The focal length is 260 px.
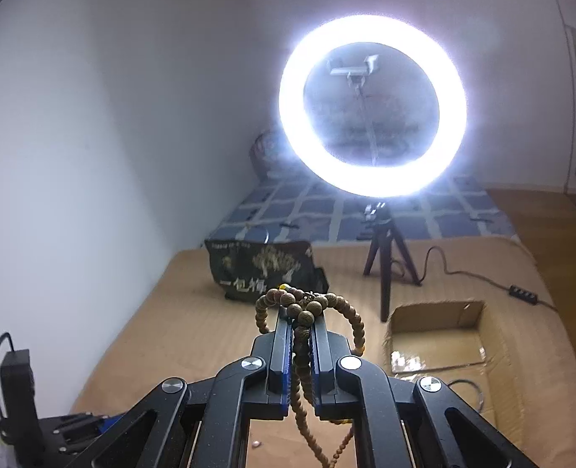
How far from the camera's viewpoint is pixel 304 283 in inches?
17.58

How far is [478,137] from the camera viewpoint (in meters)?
1.206

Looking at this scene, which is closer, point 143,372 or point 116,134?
point 143,372

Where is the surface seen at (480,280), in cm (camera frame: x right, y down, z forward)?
(38.7, 9.0, 40.9)

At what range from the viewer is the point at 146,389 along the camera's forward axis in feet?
1.210

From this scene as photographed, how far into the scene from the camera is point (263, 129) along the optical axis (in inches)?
43.95

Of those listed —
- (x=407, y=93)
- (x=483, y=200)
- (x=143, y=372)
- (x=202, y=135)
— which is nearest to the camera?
(x=407, y=93)

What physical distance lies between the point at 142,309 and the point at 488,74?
6.448ft

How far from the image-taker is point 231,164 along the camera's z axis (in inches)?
41.51

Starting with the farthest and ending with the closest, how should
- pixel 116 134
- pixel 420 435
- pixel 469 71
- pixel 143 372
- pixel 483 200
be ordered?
pixel 469 71 > pixel 483 200 > pixel 116 134 > pixel 143 372 > pixel 420 435

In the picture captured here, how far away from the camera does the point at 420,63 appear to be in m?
0.226

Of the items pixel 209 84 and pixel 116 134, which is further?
pixel 209 84

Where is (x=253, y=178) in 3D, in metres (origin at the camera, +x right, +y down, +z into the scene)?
(-0.169, -0.270, 1.225)

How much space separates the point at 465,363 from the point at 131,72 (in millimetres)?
1009

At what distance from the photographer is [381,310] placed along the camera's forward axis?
417 mm

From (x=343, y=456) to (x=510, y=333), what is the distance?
33.4cm

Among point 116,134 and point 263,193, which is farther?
point 263,193

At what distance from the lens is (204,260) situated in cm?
70.5

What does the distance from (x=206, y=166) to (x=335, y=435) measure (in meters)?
0.901

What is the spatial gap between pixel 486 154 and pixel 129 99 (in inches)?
72.37

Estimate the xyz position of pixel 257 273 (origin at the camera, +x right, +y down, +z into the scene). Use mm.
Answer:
(-59, 76, 490)

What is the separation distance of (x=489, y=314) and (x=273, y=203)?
82.9cm

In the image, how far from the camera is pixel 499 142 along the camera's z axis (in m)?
1.154
